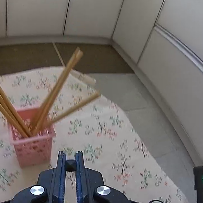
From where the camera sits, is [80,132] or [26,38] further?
[26,38]

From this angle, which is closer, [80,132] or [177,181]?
[80,132]

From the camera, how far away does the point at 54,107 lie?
446mm

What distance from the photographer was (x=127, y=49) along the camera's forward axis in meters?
1.21

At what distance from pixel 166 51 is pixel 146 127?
1.417 ft

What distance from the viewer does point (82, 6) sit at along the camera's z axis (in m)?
1.06

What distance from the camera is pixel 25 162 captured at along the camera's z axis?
0.30 meters

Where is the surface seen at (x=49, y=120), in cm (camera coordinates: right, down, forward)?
(-8.6, 3.2, 27.6)

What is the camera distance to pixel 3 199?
0.25 meters

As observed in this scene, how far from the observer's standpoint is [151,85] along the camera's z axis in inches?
42.26

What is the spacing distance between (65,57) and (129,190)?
972 millimetres

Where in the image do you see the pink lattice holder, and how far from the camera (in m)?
(32, 148), 0.278 m

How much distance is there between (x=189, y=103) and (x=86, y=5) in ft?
2.94

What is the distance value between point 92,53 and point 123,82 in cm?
34.4

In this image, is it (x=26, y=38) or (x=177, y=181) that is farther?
(x=26, y=38)

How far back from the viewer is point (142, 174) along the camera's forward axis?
15.04 inches

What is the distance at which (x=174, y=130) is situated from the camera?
93.1 cm

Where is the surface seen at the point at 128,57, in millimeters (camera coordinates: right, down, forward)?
(206, -326, 1253)

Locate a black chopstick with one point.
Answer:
(71, 164)
